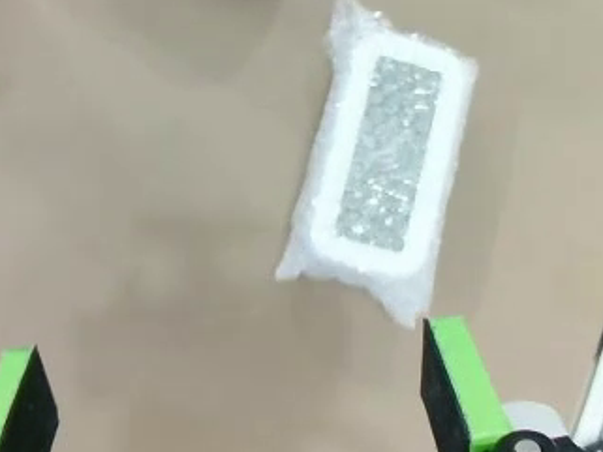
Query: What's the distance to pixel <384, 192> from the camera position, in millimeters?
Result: 378 millimeters.
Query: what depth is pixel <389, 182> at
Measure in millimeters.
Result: 379 millimeters.
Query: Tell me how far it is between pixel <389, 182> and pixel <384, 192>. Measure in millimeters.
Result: 6 millimeters.
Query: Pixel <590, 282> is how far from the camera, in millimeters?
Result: 443 millimeters.
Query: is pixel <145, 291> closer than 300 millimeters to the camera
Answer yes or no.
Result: No.
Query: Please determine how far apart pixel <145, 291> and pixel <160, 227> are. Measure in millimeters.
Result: 41 millimeters.
